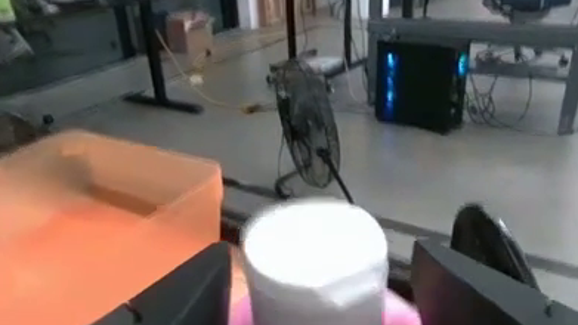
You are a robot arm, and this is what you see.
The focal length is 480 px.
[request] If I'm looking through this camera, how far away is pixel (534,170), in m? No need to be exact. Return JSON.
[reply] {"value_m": 2.26}
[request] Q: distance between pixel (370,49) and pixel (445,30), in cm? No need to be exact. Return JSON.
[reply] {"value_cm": 50}
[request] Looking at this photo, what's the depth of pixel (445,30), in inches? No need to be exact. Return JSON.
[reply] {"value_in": 104}
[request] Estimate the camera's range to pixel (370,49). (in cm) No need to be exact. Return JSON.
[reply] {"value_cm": 298}
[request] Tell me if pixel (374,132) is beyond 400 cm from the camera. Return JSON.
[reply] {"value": false}
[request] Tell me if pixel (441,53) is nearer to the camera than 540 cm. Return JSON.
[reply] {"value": true}
